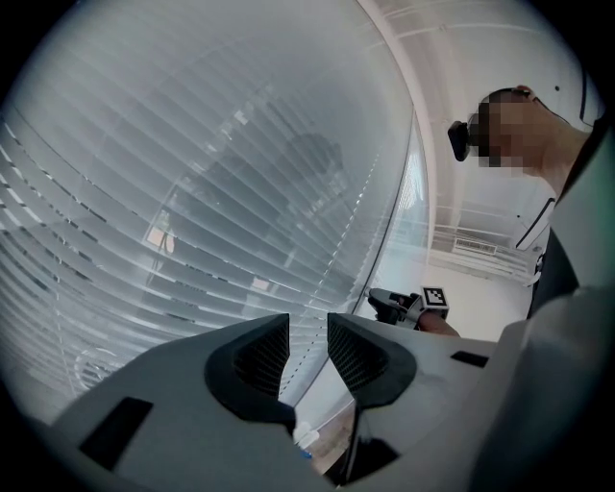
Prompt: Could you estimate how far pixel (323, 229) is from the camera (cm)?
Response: 25.3

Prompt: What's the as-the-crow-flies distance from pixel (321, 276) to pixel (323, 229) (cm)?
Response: 9.2

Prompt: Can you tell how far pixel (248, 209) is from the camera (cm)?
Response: 16.2

